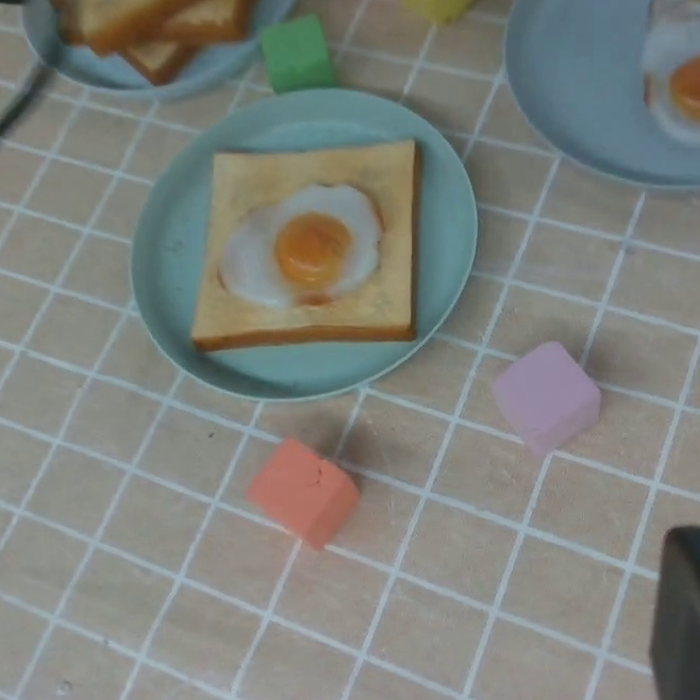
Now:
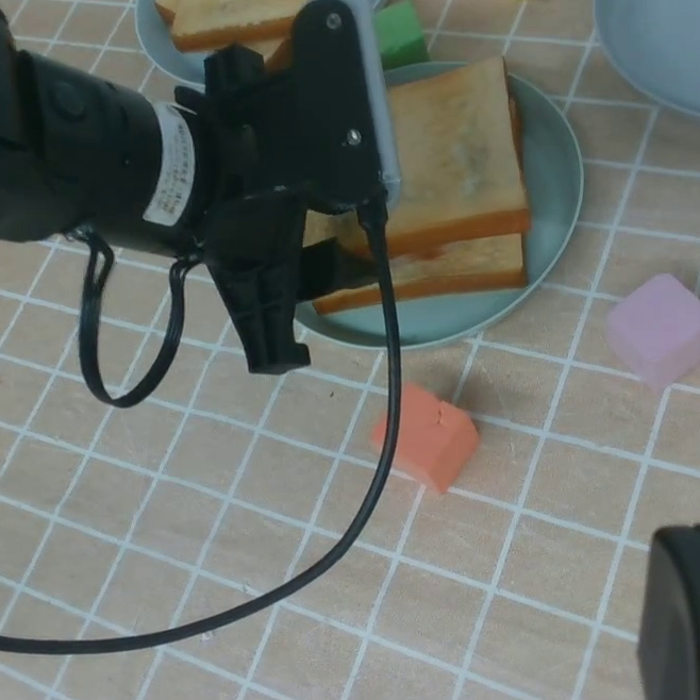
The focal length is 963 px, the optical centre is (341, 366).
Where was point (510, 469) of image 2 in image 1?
[388, 529]
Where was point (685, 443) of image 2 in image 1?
[562, 513]
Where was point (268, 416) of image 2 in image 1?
[143, 454]
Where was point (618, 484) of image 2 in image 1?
[494, 552]
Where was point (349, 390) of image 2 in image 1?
[229, 432]
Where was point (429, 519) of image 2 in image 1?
[302, 577]
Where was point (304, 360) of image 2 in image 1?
moved
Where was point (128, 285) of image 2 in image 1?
out of view
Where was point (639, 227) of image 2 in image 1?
[533, 282]
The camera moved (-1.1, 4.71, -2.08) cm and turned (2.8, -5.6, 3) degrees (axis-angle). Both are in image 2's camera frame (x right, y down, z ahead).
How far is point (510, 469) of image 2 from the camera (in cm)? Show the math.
Match in image 1: (388, 529)
Lens distortion: small
Corrected for the turn = (388, 529) rotated by (-2.8, 5.6, -3) degrees = (494, 575)
Parallax in y = 575 - 469 = 106 px
Pixels from centre = 575 - 366 = 209 px
Depth = (focal length * move down - pixels from centre * move ahead) / parallax = (963 * 4.71 - 209 * (-2.08)) / 106 = (4535.73 - (-434.72)) / 106 = 4970.45 / 106 = 46.9 cm
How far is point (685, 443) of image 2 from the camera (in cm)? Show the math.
Match in image 1: (562, 513)
Lens distortion: small
Corrected for the turn = (562, 513) rotated by (-2.8, 5.6, -3) degrees = (675, 552)
Parallax in y = 552 - 443 = 109 px
Pixels from centre = 552 - 366 = 186 px
Depth = (focal length * move down - pixels from centre * move ahead) / parallax = (963 * 4.71 - 186 * (-2.08)) / 109 = (4535.73 - (-386.88)) / 109 = 4922.61 / 109 = 45.2 cm
